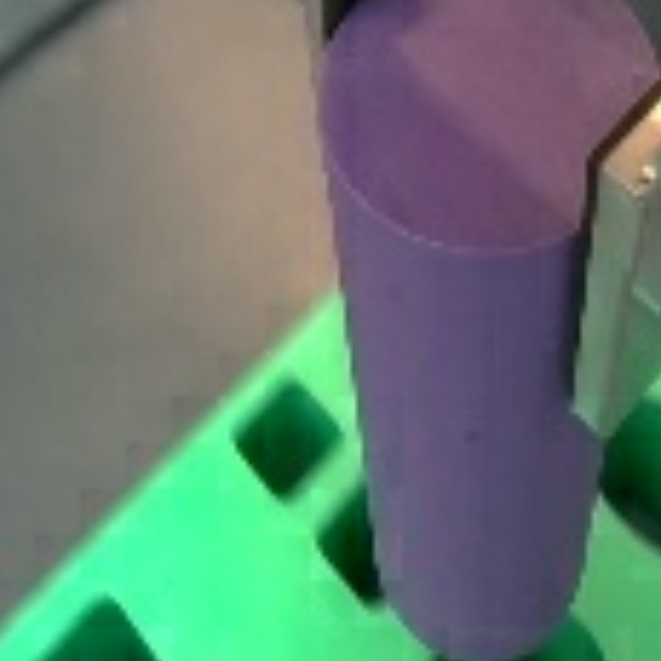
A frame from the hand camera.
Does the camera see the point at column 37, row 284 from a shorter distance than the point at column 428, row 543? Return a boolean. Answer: False
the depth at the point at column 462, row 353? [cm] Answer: 12.3 cm.
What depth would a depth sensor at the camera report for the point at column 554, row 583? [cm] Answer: 16.6 cm.
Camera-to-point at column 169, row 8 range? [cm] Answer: 47.3 cm.
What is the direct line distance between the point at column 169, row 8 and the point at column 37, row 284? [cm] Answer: 13.9 cm.
